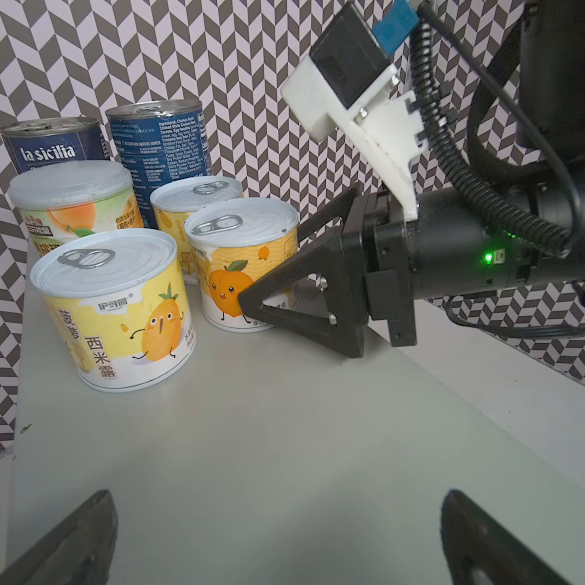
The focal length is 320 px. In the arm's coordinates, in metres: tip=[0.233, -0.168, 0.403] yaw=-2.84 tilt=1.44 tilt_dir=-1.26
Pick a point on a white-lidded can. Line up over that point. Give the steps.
White-lidded can: pixel (110, 283)
Spot straight below the gripper: (279, 575)
Error right in the image ≈ -0.076 m
Error up in the image ≈ 0.095 m
Image right, in the arm's axes = (cos(yaw), sin(yaw)) = (cos(-2.84), sin(-2.84)) = (-0.955, -0.297)
Image up, in the arm's axes = (-sin(yaw), cos(yaw)) = (0.297, -0.955)
Move = error right × image right + error up × image up = -0.076 × (-0.955, -0.297) + 0.095 × (0.297, -0.955) = (0.101, -0.068) m
Target = tip + move = (0.233, -0.168) + (0.101, -0.068) = (0.334, -0.236) m
Distance to move = √(0.101² + (-0.068)²) = 0.122 m
Lined up before the move (within 0.02 m)? 0.122 ≥ 0.02, so no
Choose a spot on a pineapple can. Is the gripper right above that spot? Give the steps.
Pineapple can: pixel (179, 198)
Spot straight below the gripper: (279, 575)
Error right in the image ≈ -0.068 m
Error up in the image ≈ 0.217 m
Image right, in the arm's axes = (cos(yaw), sin(yaw)) = (cos(-2.84), sin(-2.84)) = (-0.955, -0.297)
Image up, in the arm's axes = (-sin(yaw), cos(yaw)) = (0.297, -0.955)
Move = error right × image right + error up × image up = -0.068 × (-0.955, -0.297) + 0.217 × (0.297, -0.955) = (0.129, -0.187) m
Target = tip + move = (0.233, -0.168) + (0.129, -0.187) = (0.362, -0.355) m
Distance to move = √(0.129² + (-0.187)²) = 0.227 m
Lined up (within 0.02 m)? 0.227 ≥ 0.02, so no
